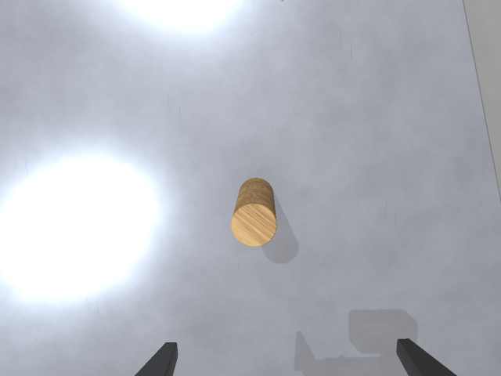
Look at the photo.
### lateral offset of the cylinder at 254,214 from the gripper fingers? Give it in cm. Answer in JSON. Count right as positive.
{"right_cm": -0.9}

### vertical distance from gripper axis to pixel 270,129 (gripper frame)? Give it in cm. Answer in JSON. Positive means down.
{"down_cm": -5.3}

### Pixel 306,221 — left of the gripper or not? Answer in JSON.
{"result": false}

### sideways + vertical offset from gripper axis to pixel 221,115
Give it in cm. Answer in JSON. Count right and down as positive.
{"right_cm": -3.9, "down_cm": -6.6}

